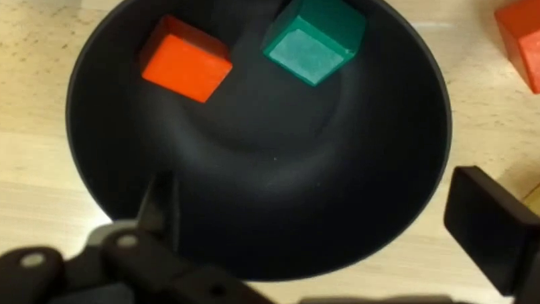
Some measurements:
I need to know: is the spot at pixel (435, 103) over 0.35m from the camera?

no

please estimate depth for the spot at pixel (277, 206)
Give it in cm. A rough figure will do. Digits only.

29

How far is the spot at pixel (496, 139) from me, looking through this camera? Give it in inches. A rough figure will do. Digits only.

11

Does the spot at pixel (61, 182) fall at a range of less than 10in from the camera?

no

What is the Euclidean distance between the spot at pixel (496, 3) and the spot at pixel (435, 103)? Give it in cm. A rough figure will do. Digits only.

7

